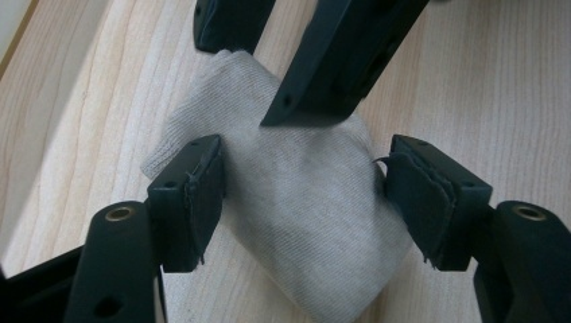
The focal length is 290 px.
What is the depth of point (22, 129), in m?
0.139
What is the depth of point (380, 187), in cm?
8.9
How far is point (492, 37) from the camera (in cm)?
12.9
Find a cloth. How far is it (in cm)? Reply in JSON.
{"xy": [310, 217], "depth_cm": 8.2}
